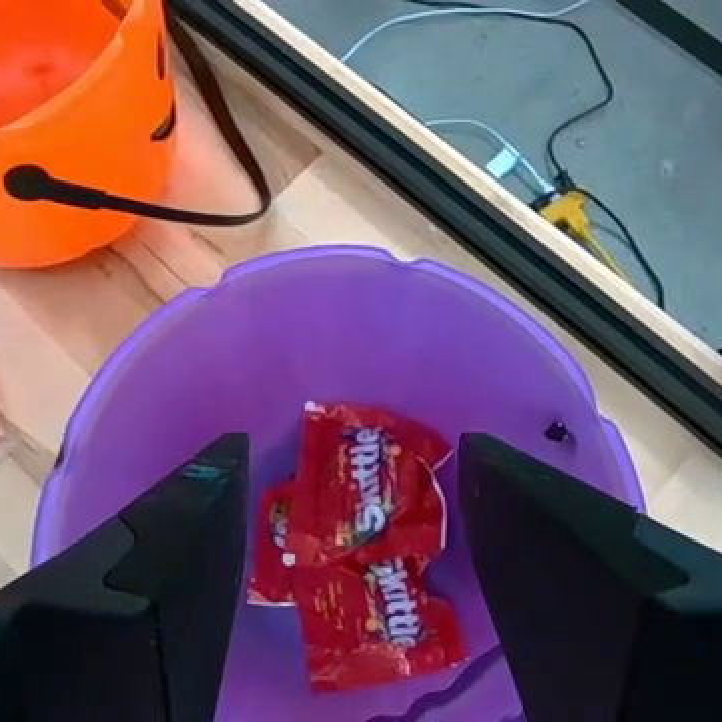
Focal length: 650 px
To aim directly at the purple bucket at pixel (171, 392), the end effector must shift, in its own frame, down.
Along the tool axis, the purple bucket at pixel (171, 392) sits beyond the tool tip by 0.112 m.
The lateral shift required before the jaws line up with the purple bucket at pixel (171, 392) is 0.058 m left.
